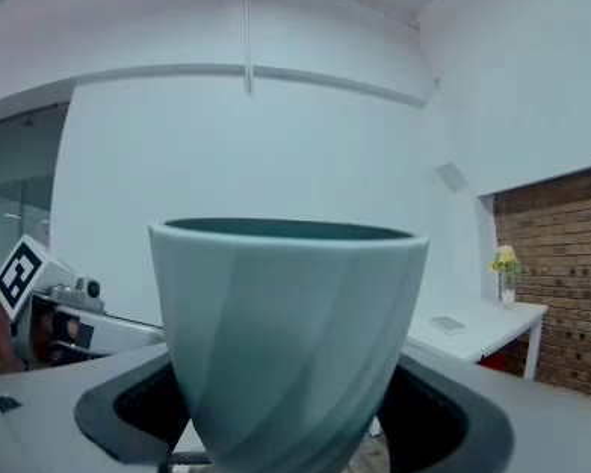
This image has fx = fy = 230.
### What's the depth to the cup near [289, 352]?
55 mm

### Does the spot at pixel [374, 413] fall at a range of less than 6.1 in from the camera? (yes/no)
yes

